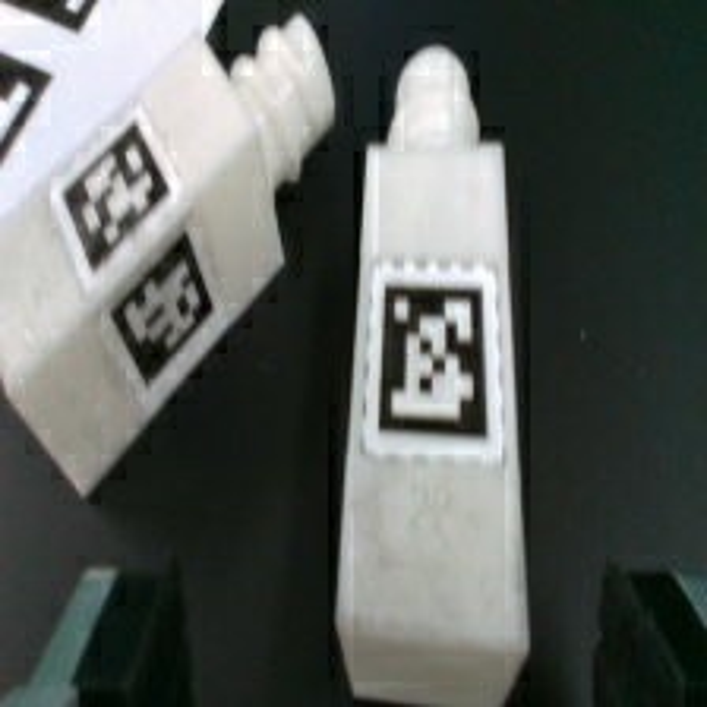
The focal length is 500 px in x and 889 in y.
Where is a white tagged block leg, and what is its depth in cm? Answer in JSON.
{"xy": [433, 610], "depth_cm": 7.7}
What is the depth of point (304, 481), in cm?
12.4
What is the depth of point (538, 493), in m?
0.119
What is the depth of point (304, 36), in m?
0.140
